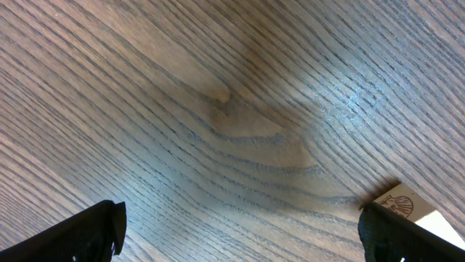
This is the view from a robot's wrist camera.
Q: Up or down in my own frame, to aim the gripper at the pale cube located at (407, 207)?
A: down
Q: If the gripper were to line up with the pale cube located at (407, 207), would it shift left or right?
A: right
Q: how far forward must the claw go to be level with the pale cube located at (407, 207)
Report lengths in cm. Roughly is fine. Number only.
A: 3
